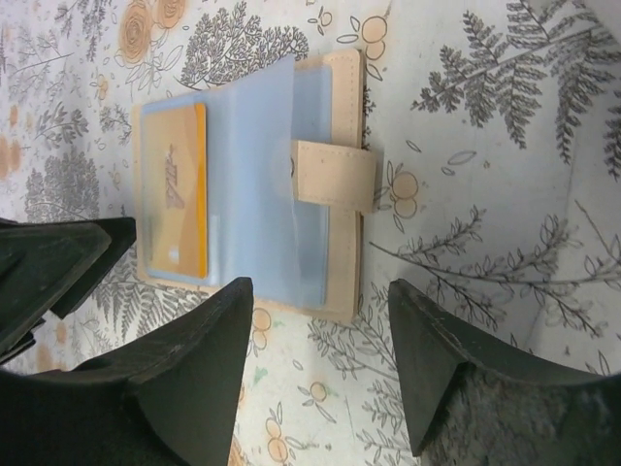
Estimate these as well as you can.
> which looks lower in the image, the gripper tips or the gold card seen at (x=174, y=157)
In the image, the gripper tips appear lower than the gold card seen at (x=174, y=157).
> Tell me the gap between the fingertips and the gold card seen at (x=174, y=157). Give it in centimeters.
The gap is 12.3 centimeters.
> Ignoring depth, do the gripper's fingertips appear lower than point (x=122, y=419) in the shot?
No.
